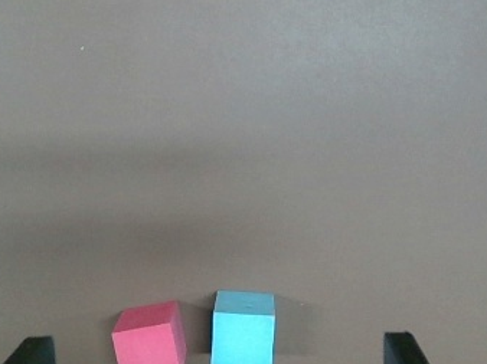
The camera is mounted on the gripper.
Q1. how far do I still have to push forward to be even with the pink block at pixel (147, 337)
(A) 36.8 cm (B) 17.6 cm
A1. A

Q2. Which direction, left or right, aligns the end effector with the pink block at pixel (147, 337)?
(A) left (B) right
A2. A

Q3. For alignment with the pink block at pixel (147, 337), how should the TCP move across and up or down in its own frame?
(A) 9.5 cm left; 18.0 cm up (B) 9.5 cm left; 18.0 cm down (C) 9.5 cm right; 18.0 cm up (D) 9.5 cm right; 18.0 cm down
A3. B

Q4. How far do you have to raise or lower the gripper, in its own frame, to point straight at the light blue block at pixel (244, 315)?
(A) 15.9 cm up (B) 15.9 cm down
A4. B

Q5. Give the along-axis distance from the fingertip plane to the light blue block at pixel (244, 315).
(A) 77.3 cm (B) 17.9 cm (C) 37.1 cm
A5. C

